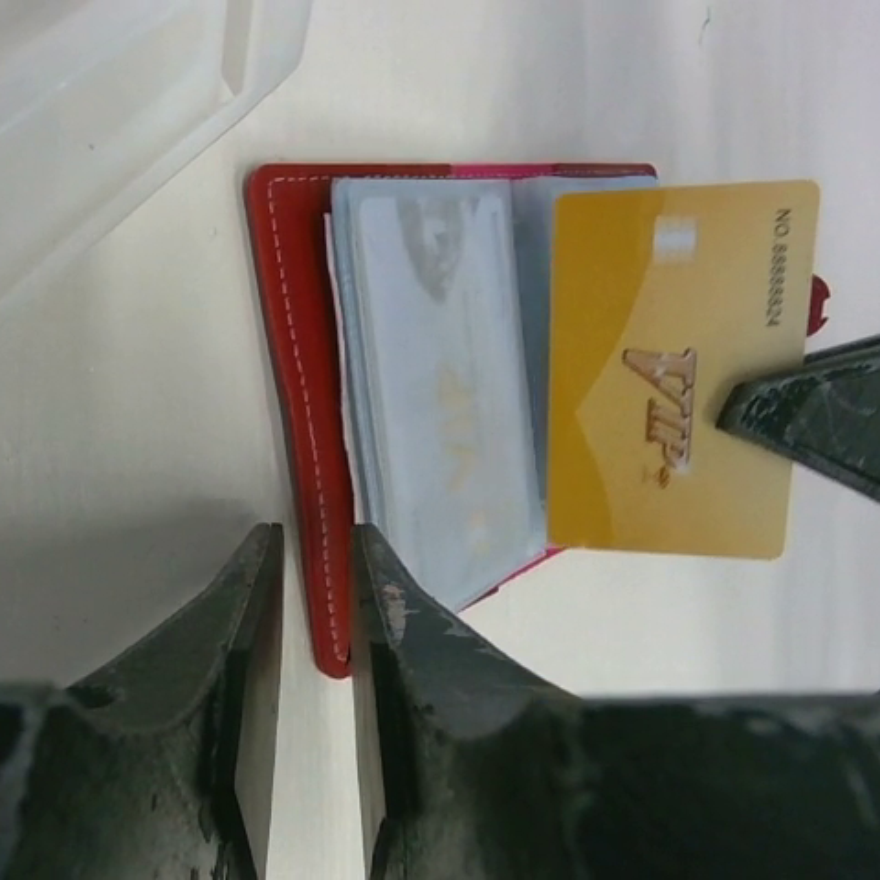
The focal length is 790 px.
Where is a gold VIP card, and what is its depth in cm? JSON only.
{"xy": [682, 257], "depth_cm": 17.0}
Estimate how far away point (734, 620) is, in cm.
31.2
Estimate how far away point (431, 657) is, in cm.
8.4
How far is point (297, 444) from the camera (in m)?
0.156
